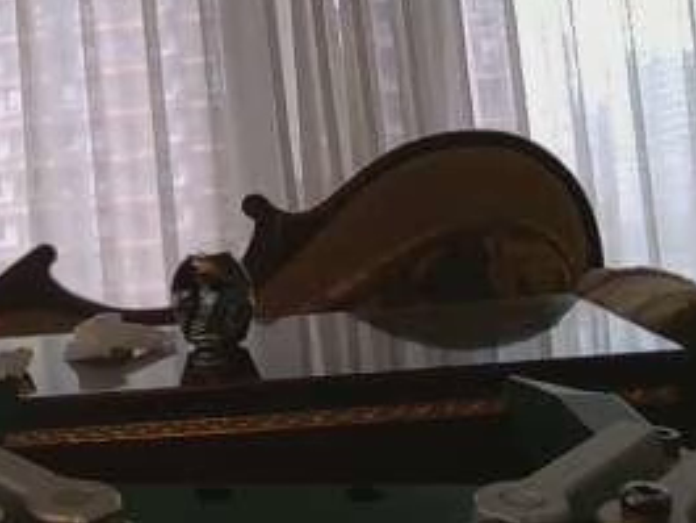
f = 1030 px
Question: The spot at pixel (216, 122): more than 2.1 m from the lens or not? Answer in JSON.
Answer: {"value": true}

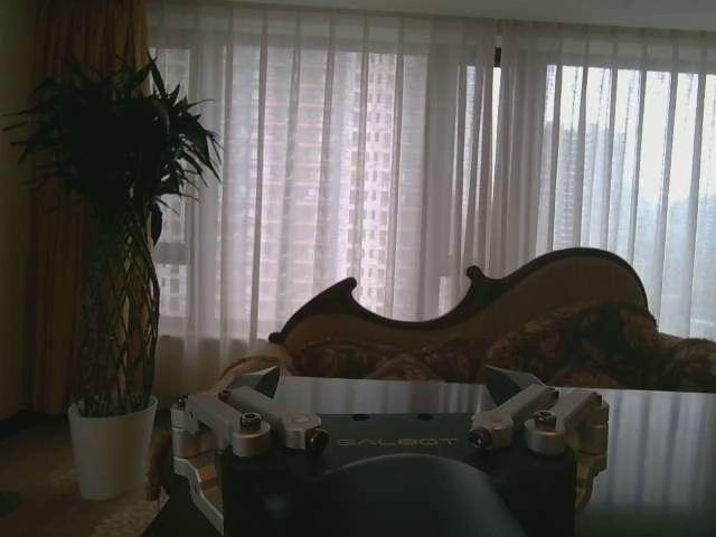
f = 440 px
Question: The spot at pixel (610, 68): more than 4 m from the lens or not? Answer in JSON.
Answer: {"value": false}

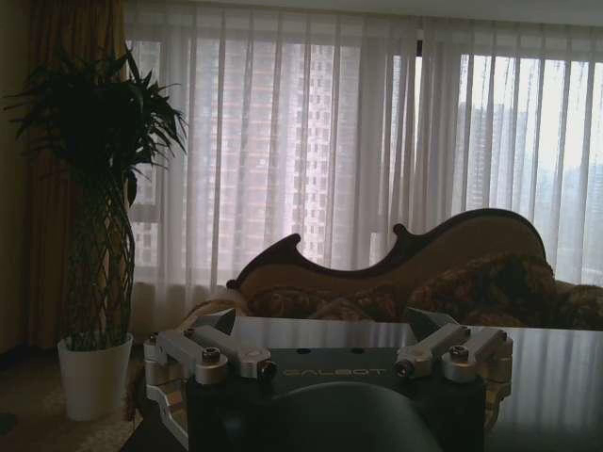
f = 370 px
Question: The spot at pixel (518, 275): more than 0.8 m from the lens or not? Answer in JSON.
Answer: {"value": true}

